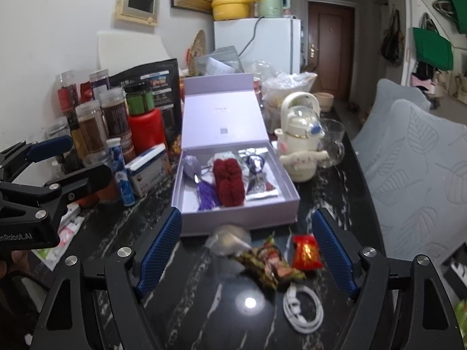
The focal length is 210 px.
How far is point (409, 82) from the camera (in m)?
1.374
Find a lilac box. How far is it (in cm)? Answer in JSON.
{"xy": [222, 117], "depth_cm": 56.4}
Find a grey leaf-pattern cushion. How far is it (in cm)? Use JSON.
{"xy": [420, 172], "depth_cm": 35.4}
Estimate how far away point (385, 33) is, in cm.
167.0
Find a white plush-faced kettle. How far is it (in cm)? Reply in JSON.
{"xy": [300, 134], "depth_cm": 40.2}
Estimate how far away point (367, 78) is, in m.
2.757
